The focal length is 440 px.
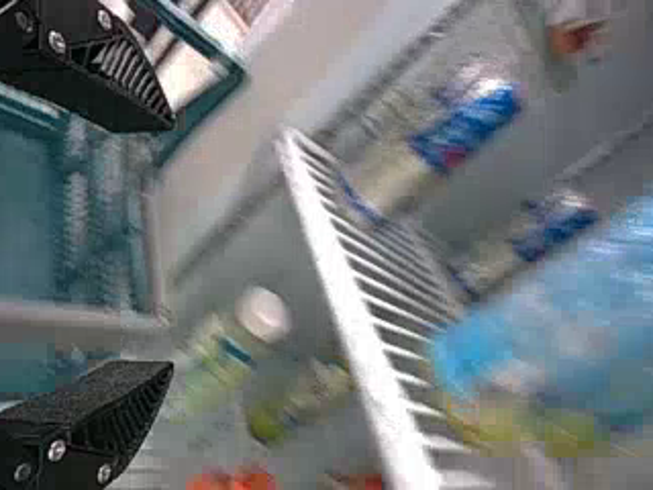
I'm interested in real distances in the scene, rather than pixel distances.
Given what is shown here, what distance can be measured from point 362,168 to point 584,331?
177mm

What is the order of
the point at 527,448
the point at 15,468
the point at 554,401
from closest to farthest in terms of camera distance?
1. the point at 15,468
2. the point at 554,401
3. the point at 527,448

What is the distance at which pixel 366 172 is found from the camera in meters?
0.313

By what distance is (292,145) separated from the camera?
330 millimetres

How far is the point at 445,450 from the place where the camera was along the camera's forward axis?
20.8cm

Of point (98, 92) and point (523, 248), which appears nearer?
point (98, 92)

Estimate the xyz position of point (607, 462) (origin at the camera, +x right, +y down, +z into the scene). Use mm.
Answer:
(259, 201, 404)

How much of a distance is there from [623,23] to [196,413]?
0.511 meters

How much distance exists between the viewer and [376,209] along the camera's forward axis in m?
0.310

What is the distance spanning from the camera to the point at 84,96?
0.137 meters

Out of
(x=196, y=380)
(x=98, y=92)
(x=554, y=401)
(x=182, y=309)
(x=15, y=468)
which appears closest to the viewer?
(x=15, y=468)

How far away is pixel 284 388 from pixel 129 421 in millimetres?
369

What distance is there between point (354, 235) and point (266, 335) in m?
0.113

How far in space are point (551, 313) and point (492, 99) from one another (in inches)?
5.48

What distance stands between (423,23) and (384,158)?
0.383ft

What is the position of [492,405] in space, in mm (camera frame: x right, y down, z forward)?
(80, 77, 213)

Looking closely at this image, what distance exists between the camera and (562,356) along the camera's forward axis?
0.201m

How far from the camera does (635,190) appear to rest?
47.2cm

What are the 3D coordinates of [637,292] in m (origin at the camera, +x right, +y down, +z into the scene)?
(0.134, 0.021, 0.187)

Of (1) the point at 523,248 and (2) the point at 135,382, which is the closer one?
(2) the point at 135,382

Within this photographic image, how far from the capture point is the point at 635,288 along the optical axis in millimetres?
188

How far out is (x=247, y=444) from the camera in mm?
498
